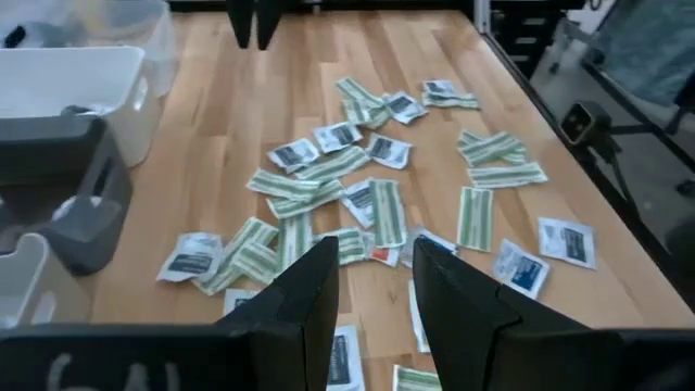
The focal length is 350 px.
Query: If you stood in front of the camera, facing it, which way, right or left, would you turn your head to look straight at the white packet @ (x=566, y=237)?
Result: Left
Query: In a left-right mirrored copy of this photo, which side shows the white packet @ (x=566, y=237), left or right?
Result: Left
